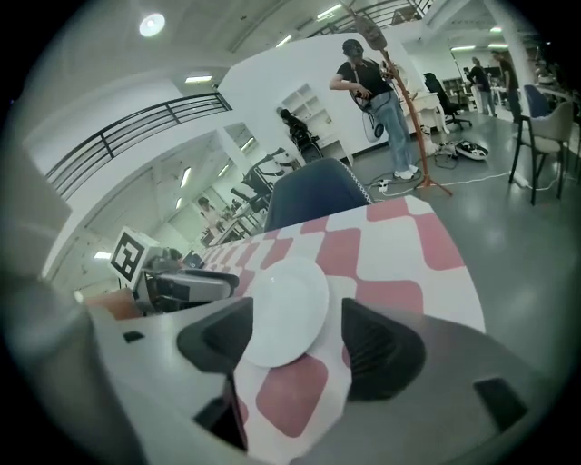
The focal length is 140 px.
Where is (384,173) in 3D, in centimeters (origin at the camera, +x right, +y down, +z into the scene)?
(125.0, -83.7, 165.9)

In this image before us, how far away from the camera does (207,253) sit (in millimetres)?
694

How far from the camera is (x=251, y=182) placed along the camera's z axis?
2607 mm

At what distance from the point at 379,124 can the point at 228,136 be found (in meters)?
3.163

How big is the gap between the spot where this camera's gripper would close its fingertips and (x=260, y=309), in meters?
0.109

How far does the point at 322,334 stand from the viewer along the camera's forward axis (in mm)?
117

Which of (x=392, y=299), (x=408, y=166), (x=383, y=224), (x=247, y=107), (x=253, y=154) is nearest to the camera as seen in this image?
(x=392, y=299)

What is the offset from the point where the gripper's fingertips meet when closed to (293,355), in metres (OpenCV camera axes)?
(0.005, 0.068, 0.001)

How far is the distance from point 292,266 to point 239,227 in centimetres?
327.8

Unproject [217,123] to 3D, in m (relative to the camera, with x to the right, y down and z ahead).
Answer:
(-1.849, -2.546, 2.469)

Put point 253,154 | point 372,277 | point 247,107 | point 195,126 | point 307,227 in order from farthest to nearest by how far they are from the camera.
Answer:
point 253,154 → point 247,107 → point 195,126 → point 307,227 → point 372,277

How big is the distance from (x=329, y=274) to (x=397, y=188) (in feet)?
5.378

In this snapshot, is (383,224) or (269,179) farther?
(269,179)

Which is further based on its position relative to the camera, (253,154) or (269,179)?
(253,154)

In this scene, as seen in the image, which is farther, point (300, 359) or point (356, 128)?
point (356, 128)

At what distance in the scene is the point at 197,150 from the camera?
3035 mm

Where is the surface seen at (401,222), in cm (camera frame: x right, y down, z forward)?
(14.0, -1.2, 15.6)

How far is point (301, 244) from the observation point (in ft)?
0.833

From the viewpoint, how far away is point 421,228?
0.431ft

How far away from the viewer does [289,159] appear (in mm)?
3164

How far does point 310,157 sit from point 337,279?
2.615 metres

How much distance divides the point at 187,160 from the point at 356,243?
477.2 cm

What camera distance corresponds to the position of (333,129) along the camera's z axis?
8.083 feet

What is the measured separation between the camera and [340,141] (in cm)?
228.3

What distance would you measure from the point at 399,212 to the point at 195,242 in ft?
24.866

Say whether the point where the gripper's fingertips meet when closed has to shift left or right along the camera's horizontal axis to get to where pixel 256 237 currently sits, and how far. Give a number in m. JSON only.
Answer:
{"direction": "left", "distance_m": 0.118}

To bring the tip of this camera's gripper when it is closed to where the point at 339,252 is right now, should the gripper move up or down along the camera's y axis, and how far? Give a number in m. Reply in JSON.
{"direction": "up", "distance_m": 0.024}
